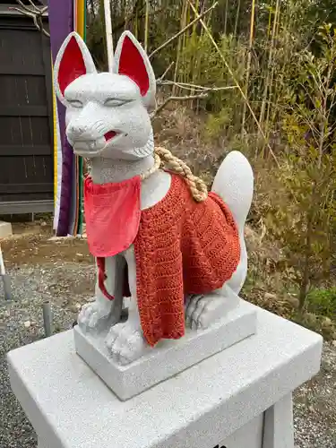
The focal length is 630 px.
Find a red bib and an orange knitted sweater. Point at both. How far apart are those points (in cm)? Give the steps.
Red bib: pixel (111, 215), depth ~ 111.8 cm
Orange knitted sweater: pixel (181, 256), depth ~ 116.6 cm
Difference across the image ~ 14.5 cm
Depth difference = 116.6 - 111.8 = 4.8 cm
Straight-line distance = sqrt(difference across the image**2 + depth difference**2) = sqrt(14.5**2 + 4.8**2) = 15.3 cm
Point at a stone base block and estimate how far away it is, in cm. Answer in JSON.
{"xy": [166, 352], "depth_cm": 119.3}
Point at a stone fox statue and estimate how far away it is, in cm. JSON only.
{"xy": [149, 209], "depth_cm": 111.7}
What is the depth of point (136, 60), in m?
1.04
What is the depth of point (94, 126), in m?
0.99
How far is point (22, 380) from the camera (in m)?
1.23
